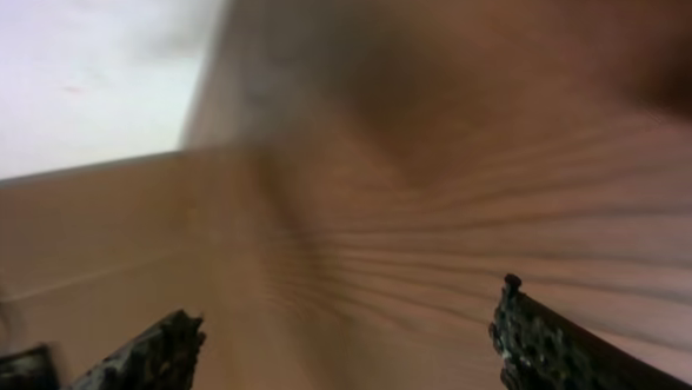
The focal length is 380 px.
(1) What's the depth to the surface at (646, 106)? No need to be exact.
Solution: 5 inches.
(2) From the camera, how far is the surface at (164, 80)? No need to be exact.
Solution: 21 inches.
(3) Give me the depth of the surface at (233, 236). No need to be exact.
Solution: 22 inches.
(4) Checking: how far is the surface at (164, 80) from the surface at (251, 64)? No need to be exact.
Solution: 9 inches.
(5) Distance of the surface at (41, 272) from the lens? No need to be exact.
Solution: 28 inches.
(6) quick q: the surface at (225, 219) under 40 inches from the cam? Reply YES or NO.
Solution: YES.
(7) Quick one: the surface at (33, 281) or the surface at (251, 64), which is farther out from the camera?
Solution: The surface at (33, 281).
